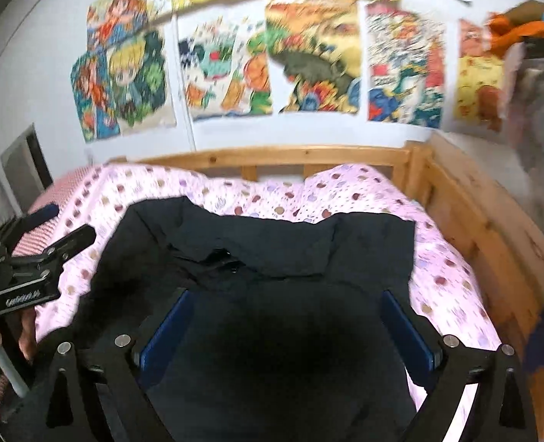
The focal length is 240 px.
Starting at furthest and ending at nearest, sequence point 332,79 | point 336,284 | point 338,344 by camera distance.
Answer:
1. point 332,79
2. point 336,284
3. point 338,344

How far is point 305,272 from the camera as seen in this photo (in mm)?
293

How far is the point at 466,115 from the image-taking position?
51.8 centimetres

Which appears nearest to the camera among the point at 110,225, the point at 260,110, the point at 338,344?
the point at 338,344

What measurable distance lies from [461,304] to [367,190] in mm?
279

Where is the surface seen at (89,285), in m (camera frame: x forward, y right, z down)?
(0.322, -0.332, 0.114)

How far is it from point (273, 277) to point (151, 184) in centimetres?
35.6

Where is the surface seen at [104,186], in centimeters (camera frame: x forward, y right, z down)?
(43.2, -37.8, -7.7)

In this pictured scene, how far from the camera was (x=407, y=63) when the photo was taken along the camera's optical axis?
47.9cm

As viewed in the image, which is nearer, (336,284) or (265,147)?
(336,284)

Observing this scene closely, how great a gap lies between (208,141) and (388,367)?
74.2 centimetres

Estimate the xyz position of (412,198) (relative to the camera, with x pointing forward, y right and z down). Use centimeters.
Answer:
(64.2, 43.6, -7.2)

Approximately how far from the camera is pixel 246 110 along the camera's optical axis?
0.645 meters

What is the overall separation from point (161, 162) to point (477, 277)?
93.8 centimetres

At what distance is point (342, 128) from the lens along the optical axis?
25.16 inches

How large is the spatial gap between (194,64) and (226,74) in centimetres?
11.2

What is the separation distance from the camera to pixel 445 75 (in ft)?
1.523

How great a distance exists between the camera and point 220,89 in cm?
60.9

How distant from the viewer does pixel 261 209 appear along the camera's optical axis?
0.448 m

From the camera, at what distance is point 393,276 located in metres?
0.251

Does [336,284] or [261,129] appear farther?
[261,129]

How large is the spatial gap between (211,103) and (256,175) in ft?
0.879
